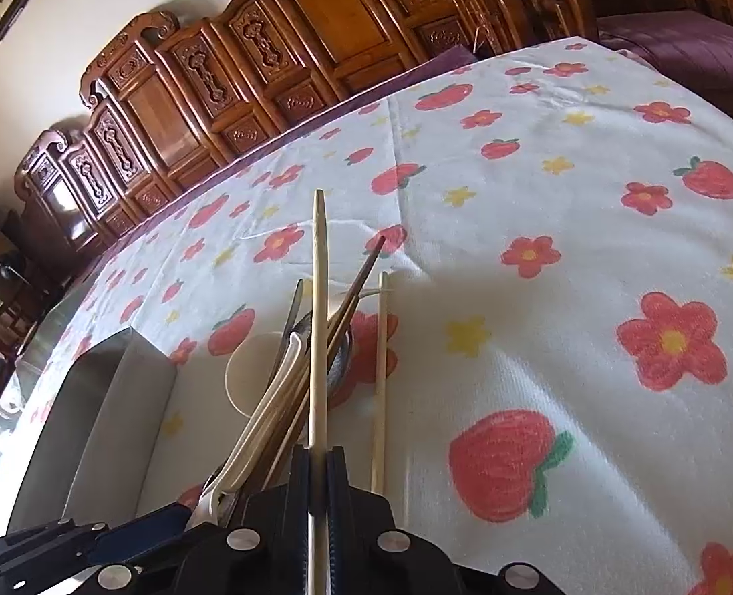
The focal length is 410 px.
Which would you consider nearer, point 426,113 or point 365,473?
point 365,473

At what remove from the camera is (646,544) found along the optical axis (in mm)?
102

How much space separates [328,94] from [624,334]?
1200 mm

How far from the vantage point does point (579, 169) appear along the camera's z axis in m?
0.261

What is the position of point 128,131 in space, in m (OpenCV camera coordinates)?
(-0.863, -0.666, 1.283)

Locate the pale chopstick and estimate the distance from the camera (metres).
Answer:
(318,336), 0.138 metres

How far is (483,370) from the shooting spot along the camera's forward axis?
190 mm

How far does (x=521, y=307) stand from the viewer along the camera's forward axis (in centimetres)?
20.6

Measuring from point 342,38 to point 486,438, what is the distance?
1.223m

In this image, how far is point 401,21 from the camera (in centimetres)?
99.7

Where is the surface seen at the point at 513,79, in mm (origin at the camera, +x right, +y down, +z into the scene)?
(184, -271, 431)

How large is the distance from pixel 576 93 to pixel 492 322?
306mm

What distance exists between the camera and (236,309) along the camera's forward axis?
34.1 centimetres

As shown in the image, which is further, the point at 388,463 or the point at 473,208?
the point at 473,208

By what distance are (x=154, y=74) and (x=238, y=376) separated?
4.622ft

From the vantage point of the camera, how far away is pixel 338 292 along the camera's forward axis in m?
0.287

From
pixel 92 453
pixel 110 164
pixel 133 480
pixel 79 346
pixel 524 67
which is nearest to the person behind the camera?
pixel 92 453

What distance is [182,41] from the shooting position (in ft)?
3.563
